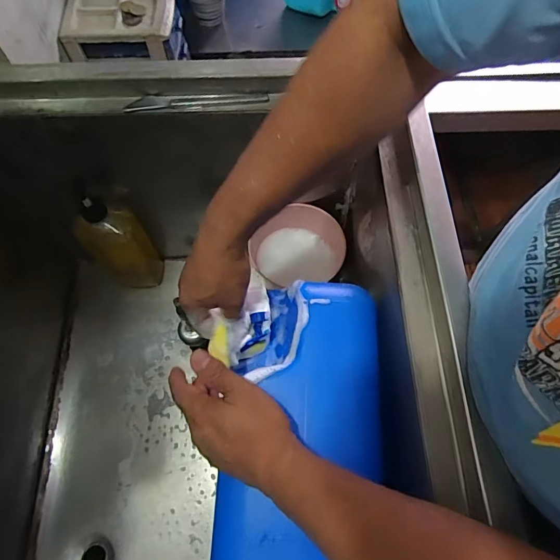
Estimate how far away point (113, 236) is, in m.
0.678
